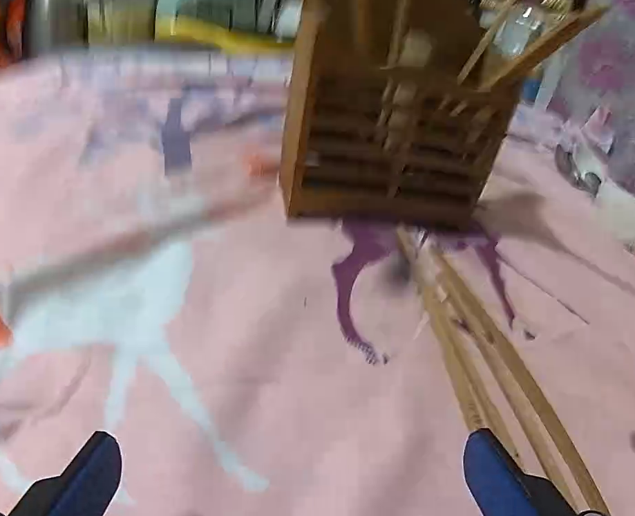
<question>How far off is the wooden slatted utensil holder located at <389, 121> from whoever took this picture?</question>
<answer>Roughly 10.2 inches from the viewpoint.</answer>
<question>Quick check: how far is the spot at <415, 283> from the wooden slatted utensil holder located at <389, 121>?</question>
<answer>It's about 4.1 inches.</answer>
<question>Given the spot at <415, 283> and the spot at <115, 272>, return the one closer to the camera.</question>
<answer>The spot at <115, 272> sits closer.</answer>
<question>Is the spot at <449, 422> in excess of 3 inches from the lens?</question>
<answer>Yep.</answer>
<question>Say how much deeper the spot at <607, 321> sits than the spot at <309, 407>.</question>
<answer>by 3.6 inches</answer>
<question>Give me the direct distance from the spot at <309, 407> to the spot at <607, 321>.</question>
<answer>9.6 inches</answer>
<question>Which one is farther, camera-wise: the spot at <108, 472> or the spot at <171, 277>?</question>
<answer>My answer is the spot at <171, 277>.</answer>
